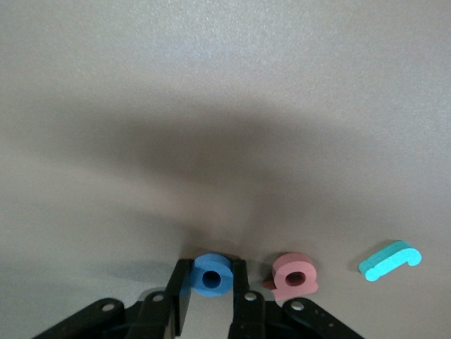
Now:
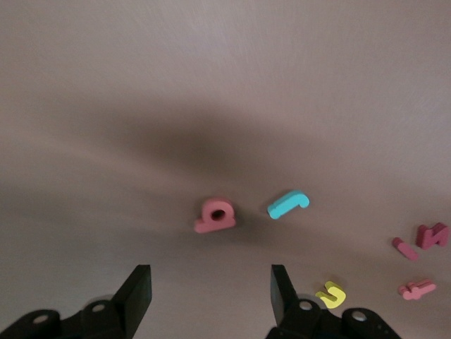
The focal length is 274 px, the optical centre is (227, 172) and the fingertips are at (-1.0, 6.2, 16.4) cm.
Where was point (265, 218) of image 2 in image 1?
[358, 281]
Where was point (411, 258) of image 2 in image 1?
out of view
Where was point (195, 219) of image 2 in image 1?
[263, 283]
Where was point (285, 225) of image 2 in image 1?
[387, 289]
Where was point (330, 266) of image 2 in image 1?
out of view
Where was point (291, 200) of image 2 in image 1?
[396, 257]
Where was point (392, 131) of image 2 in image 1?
out of view
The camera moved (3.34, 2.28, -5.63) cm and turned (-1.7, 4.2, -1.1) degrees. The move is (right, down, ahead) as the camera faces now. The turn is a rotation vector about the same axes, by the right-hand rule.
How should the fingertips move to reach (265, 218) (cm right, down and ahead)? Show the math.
Same point in image 1: (358, 281)
Lens distortion: small
With the camera's turn undone = (358, 281) rotated by (1.7, -4.2, 1.1) degrees = (331, 271)
Parallax in x = 331 − 265 = 66 px
Pixels from centre = 331 − 227 = 104 px
Depth = (focal length × move right − pixels from centre × move ahead) ÷ parallax = (274 × 3.34 − 104 × (-5.63)) ÷ 66 = (915.16 − (-585.52)) ÷ 66 = 1500.68 ÷ 66 = 22.7 cm
Right of the camera = (x − centre x) × depth ÷ focal length = (265 − 227) × 22.7 ÷ 274 = 3.1 cm
Down from the camera = (y − centre y) × depth ÷ focal length = (218 − 172) × 22.7 ÷ 274 = 3.8 cm
Offset = (right, down, depth) − fingertips = (3.1, 3.8, 22.7) − (-1.0, 6.2, 16.4) = (4.1, -2.4, 6.3) cm
Between the fingers? no
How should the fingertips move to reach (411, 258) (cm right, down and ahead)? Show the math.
Same point in image 1: out of view, so can't triangulate
Estimated depth ≈ 25.2 cm
Right of the camera ≈ 17.2 cm
Down from the camera ≈ 8.0 cm
Offset = (right, down, depth) − fingertips = (17.2, 8.0, 25.2) − (-1.0, 6.2, 16.4) = (18.2, 1.8, 8.8) cm
Between the fingers? no
